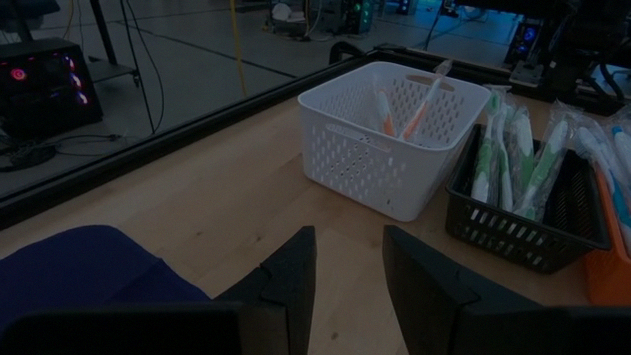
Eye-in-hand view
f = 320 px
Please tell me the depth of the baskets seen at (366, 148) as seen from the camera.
~26.4 cm.
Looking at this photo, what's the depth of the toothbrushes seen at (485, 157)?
~31.0 cm.
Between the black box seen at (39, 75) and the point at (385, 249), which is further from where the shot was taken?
The black box seen at (39, 75).
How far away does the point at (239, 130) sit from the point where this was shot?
~41.5 cm.
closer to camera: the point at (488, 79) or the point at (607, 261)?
The point at (607, 261).
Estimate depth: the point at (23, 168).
~167.4 cm.
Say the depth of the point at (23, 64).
~174.5 cm.
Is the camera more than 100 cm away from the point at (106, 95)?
Yes.
